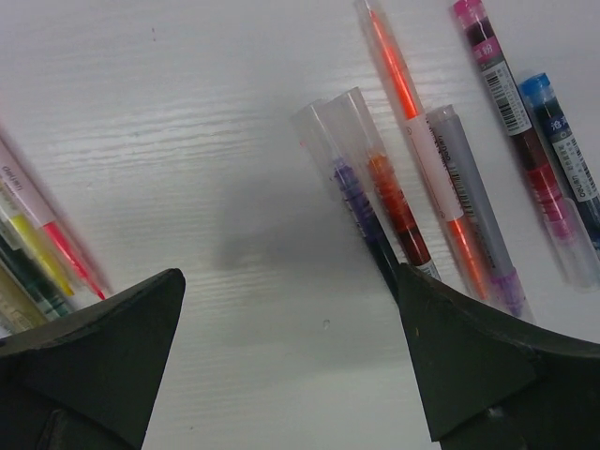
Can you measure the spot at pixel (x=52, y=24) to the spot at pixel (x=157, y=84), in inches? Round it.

Approximately 2 inches.

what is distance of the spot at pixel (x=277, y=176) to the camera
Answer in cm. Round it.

That's 17 centimetres.

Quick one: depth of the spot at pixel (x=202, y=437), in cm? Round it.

It's 20 centimetres away.

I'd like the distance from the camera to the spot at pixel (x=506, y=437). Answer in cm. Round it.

The spot at pixel (x=506, y=437) sits about 7 centimetres away.

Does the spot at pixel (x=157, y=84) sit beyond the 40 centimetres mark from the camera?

No

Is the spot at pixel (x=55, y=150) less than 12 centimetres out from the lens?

No

